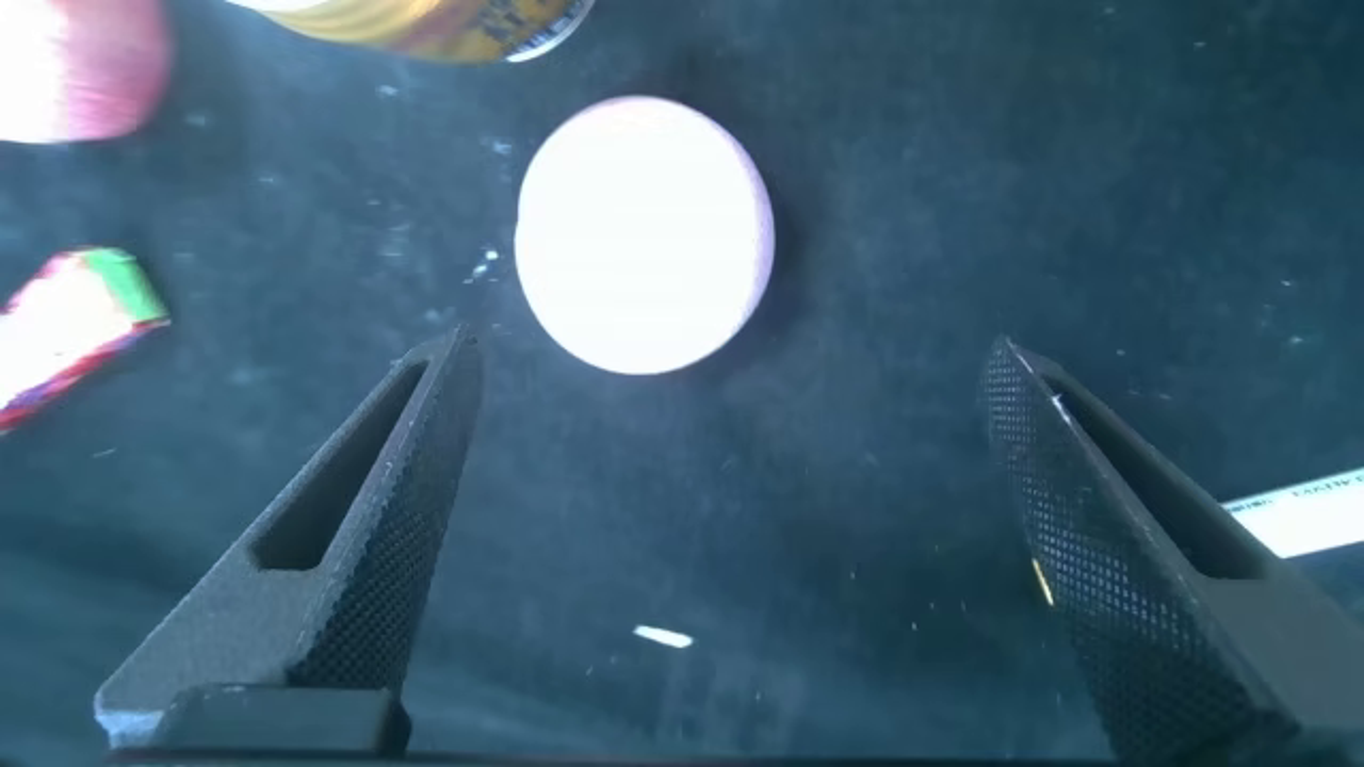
For my lab report, what is the width of the pale pink ball, in mm?
=> 64
Please report the distance between the lens and the worktop. Measure in mm.
=> 186
